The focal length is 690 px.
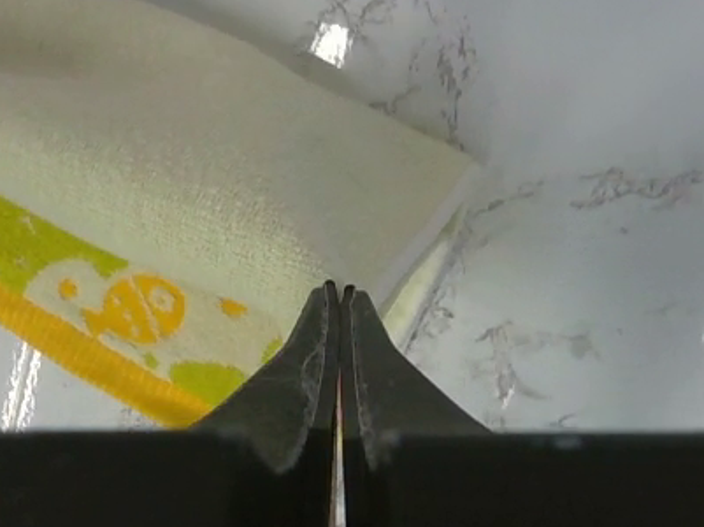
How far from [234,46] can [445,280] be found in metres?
0.11

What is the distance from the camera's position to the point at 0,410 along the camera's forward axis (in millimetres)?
325

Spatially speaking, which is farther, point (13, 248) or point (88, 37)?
point (13, 248)

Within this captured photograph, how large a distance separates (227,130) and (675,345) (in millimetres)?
157

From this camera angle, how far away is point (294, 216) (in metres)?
0.18

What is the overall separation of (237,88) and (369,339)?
0.12 m

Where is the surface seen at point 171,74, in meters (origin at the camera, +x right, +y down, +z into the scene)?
(-0.058, -0.061, 0.216)

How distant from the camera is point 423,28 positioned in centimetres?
22.1

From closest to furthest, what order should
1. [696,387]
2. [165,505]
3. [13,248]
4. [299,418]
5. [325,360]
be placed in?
[165,505]
[299,418]
[325,360]
[696,387]
[13,248]

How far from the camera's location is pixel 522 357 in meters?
0.24

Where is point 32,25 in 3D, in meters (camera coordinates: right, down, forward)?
(-0.112, -0.083, 0.232)

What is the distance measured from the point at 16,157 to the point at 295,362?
13.8 centimetres

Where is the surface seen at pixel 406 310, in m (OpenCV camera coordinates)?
(0.019, 0.016, 0.248)

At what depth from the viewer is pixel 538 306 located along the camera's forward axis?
233 mm

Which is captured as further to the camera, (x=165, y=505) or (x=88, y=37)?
(x=88, y=37)

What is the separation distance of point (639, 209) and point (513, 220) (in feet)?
0.13

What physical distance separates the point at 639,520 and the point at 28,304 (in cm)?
30.1

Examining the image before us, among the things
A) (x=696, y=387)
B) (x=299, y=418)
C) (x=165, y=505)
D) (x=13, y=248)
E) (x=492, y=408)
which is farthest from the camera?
(x=13, y=248)

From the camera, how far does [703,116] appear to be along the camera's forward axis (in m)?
0.20

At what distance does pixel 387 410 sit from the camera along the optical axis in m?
0.09

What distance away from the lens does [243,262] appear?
6.95 inches

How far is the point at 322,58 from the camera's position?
0.770ft

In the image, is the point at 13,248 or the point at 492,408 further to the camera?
the point at 13,248
